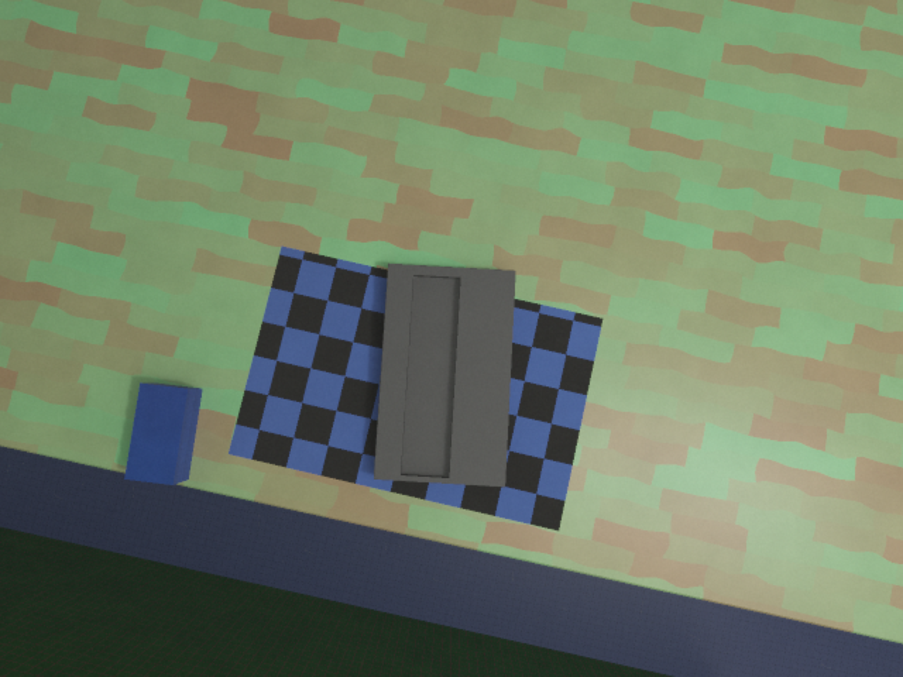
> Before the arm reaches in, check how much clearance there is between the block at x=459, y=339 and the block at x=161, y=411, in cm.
17.5
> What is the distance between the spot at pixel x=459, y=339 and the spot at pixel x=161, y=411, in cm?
28.2
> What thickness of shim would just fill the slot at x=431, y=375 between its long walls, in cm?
4.5
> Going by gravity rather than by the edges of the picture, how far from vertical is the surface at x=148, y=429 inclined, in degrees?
90
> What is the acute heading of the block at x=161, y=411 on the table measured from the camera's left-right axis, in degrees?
83
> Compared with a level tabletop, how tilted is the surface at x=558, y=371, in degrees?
0
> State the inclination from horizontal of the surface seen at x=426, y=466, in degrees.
0
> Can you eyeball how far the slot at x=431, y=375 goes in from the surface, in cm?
0.9
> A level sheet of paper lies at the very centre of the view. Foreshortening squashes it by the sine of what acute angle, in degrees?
85
